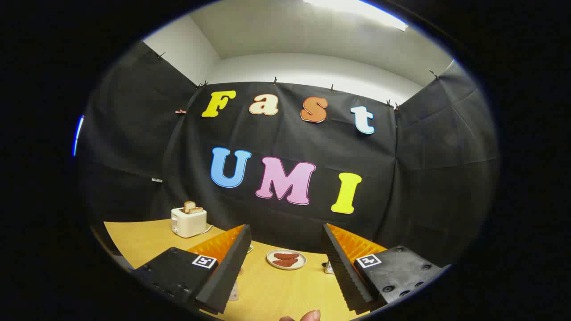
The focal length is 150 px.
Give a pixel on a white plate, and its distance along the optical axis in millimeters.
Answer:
(286, 260), 567 millimeters

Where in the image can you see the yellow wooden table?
(277, 290)

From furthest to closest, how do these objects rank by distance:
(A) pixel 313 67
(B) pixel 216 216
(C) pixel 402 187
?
(A) pixel 313 67, (B) pixel 216 216, (C) pixel 402 187

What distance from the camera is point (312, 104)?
103.3 cm

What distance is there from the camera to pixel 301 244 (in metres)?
0.81

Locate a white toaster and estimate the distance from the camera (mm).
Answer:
[189, 221], 577 mm

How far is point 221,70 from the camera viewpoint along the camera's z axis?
4.397ft

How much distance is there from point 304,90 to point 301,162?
2.381ft

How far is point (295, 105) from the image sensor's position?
103.8cm

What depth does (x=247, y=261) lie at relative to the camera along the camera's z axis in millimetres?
500

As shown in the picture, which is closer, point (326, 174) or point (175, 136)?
point (326, 174)

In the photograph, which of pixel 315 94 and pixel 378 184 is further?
pixel 315 94

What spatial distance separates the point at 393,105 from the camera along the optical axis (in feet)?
3.38

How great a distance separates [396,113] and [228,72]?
191.0 centimetres

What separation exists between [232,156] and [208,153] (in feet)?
0.75

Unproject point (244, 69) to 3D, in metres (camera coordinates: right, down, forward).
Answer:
(-0.539, -1.297, 1.287)

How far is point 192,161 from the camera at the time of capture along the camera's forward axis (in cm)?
100.8

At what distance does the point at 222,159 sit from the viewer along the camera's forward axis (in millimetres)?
983

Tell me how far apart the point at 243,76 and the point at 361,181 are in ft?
5.35

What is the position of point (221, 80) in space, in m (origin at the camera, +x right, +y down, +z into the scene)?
(-0.793, -1.143, 1.276)
